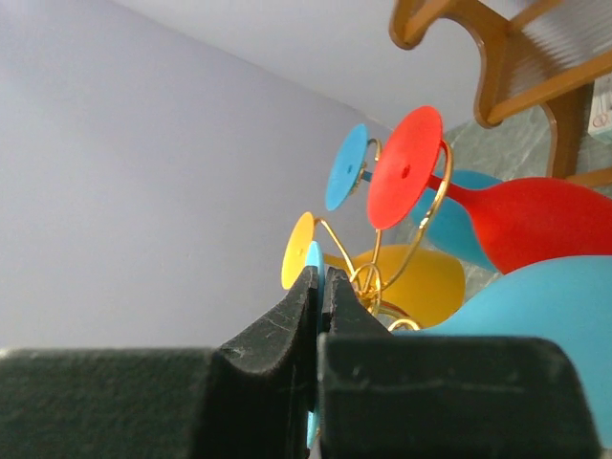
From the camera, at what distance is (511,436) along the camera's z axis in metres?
0.028

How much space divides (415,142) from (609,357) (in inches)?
5.43

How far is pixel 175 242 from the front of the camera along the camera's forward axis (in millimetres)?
802

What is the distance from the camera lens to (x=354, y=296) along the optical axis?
0.362 ft

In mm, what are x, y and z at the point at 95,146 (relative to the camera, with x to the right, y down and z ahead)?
(-375, -148, 774)

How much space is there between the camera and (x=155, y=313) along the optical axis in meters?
0.783

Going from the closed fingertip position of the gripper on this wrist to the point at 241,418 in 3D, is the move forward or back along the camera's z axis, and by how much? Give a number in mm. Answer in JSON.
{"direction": "back", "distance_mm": 107}

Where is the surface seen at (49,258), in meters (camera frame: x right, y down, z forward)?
(-0.433, 0.049, 0.740)

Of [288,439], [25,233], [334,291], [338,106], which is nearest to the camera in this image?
[288,439]

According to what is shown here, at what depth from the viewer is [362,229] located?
92.2 centimetres

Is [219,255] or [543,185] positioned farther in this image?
[219,255]

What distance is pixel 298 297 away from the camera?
109 mm

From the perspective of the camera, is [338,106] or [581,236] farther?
[338,106]

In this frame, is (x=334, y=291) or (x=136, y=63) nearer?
(x=334, y=291)

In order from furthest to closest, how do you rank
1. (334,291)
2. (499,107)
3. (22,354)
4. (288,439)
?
(499,107) → (334,291) → (288,439) → (22,354)

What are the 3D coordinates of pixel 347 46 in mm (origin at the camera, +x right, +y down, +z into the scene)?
(72, -311, 698)

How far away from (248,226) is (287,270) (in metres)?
0.451

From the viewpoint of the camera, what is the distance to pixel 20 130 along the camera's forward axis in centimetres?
74.1

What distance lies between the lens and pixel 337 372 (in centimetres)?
3.2

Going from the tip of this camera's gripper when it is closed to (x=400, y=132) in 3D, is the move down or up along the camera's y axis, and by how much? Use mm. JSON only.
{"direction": "up", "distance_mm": 77}

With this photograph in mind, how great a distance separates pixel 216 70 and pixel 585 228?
77.5 centimetres

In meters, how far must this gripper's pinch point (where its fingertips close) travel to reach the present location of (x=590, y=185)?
0.471

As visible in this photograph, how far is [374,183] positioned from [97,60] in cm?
72.6

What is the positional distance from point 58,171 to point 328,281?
2.534ft

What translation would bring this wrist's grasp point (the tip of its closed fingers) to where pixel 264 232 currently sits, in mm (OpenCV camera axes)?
(-90, -11, 705)

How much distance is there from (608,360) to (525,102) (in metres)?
0.363

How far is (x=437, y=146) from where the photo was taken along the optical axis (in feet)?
0.662
